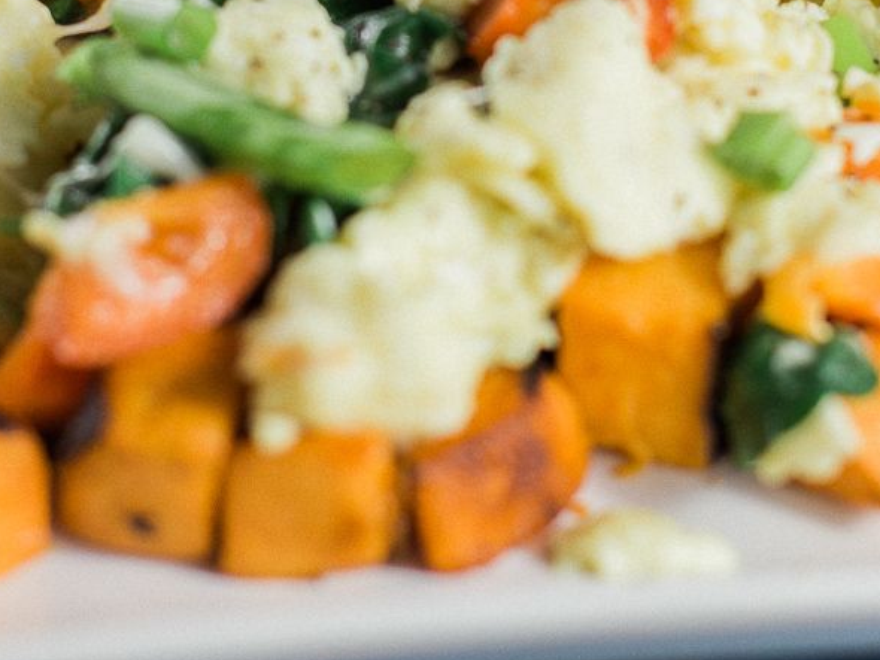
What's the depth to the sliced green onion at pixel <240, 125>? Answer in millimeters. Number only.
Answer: 324
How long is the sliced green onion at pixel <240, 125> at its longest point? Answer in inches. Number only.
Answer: 1.2
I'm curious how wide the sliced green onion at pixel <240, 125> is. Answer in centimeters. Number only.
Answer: 0.6
